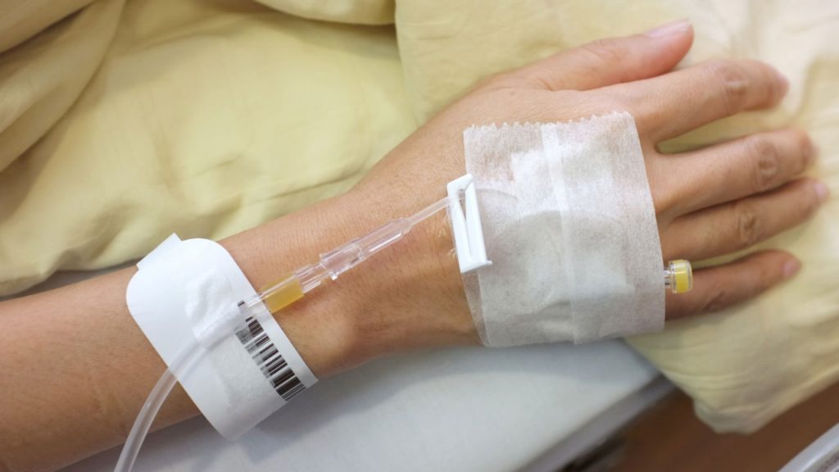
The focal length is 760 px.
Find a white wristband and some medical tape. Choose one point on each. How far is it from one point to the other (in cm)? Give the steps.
White wristband: pixel (198, 315), depth ≈ 28.7 cm
Medical tape: pixel (564, 232), depth ≈ 29.7 cm
Gap across the image ≈ 14.4 cm
Depth gap = 29.7 - 28.7 = 1.0 cm
Straight-line distance = √(gap across the image² + depth gap²) = √(14.4² + 1.0²) = 14.4 cm
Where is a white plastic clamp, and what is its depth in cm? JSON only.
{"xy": [466, 224], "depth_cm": 28.9}
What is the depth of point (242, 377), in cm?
29.5
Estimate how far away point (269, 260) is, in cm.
30.6
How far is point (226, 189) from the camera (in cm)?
33.8
